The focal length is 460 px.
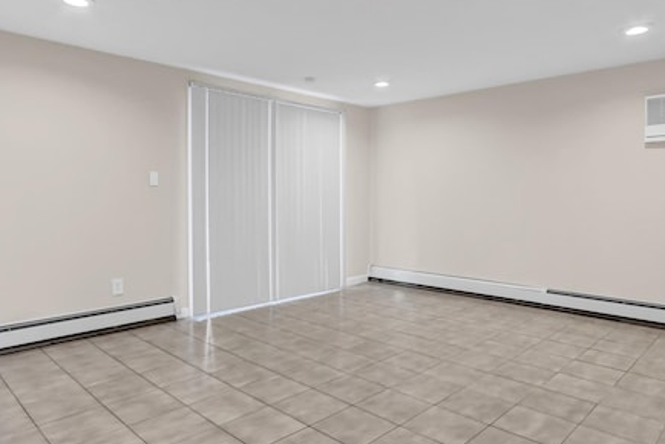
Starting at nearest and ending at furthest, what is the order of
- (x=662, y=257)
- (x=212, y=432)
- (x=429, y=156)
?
1. (x=212, y=432)
2. (x=662, y=257)
3. (x=429, y=156)

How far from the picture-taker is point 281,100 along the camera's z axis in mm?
5381

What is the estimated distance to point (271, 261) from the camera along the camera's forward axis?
5.43m

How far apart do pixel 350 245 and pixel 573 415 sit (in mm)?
4044

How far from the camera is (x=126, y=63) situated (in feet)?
13.8

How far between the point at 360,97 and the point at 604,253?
3.31 metres

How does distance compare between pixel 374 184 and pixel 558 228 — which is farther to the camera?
pixel 374 184

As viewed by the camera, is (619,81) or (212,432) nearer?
(212,432)

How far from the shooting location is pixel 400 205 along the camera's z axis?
6.35 meters

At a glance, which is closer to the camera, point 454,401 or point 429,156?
point 454,401

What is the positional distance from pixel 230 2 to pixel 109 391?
2605 mm

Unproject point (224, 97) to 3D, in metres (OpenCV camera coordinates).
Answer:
(-1.15, -1.34, 4.85)

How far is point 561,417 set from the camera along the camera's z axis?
262 cm

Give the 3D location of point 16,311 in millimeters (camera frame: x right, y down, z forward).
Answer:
(-2478, 692, 3717)

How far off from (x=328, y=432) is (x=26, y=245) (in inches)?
112

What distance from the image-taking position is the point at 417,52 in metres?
3.96

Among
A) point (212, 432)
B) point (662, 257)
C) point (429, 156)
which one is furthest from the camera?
point (429, 156)

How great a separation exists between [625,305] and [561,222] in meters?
0.98

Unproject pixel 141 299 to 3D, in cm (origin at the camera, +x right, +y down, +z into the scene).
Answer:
(-179, 72, 444)

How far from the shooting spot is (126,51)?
13.2 feet

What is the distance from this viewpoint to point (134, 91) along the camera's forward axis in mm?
4259

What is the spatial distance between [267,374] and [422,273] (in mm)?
3337

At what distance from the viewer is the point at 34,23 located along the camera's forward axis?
132 inches
